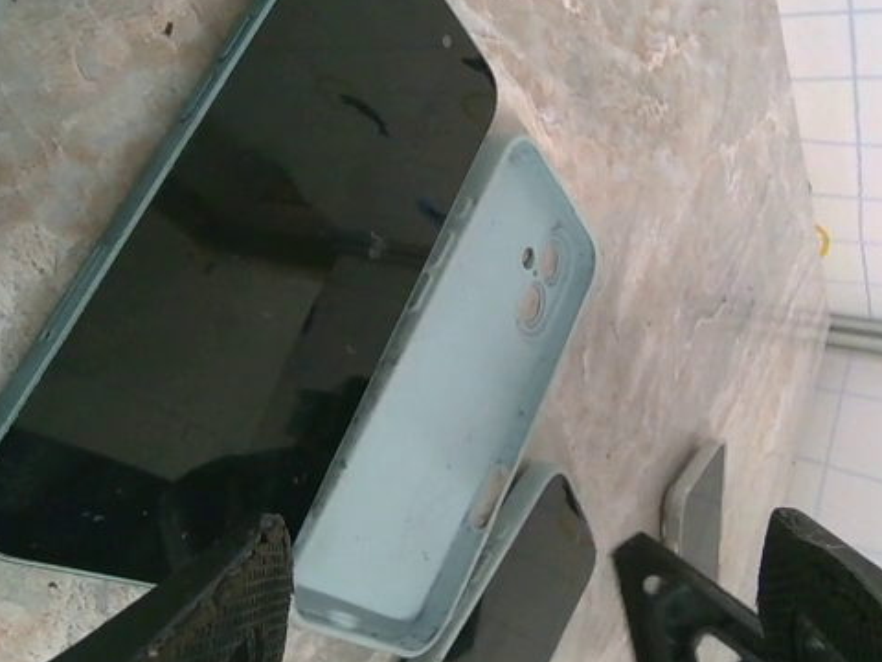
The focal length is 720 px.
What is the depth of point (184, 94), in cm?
13.7
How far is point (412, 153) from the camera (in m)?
0.18
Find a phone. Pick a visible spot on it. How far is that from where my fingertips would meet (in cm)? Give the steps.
Where the fingertips would meet: pixel (526, 551), depth ≈ 9.6 cm
Phone: pixel (184, 396), depth ≈ 13.7 cm
Forward = object depth - fingertip depth = 13.7 - 9.6 = 4.1 cm
Right of the fingertips ≈ -6.5 cm
Down from the fingertips ≈ -1.5 cm
Total distance = sqrt(forward^2 + right^2 + down^2) = sqrt(4.1^2 + (-6.5)^2 + (-1.5)^2) = 7.8 cm
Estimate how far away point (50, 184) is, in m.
0.12
